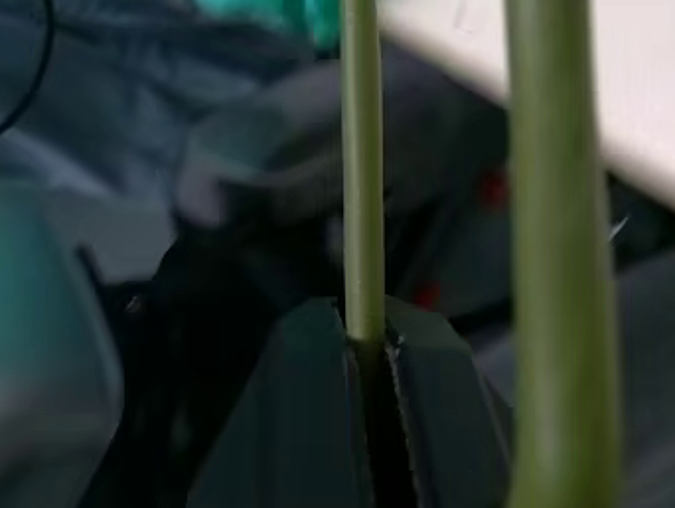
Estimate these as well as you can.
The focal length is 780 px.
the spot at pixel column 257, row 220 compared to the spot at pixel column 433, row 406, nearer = The spot at pixel column 433, row 406.
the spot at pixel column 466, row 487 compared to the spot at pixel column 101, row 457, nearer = The spot at pixel column 466, row 487.
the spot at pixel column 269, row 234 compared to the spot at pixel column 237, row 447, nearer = The spot at pixel column 237, row 447.
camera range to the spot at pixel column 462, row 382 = 7.4 centimeters.
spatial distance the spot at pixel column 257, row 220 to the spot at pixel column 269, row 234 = 1.6 centimeters.
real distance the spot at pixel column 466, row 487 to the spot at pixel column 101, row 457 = 23.6 centimeters.
